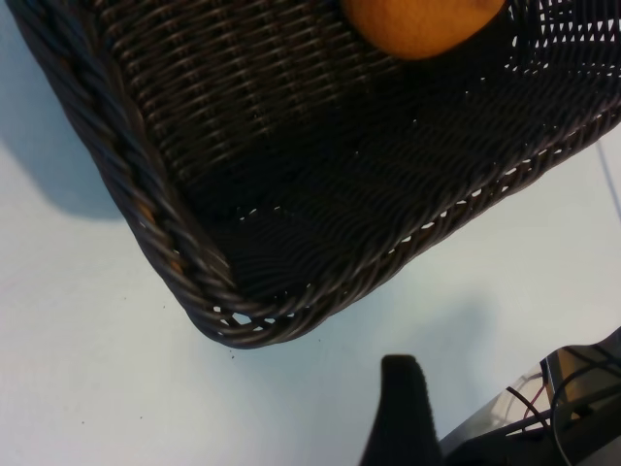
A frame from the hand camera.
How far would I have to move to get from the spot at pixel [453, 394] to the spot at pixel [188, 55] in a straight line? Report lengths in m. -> approx 0.258 meters
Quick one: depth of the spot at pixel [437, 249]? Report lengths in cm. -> Approximately 28.7 centimeters.
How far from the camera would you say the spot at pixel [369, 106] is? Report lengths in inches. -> Looks like 9.2 inches.
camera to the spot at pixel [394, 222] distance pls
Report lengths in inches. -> That's 7.1 inches.
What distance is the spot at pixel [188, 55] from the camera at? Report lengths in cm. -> That's 19.1 centimeters.
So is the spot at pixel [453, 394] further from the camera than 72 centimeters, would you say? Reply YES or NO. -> NO
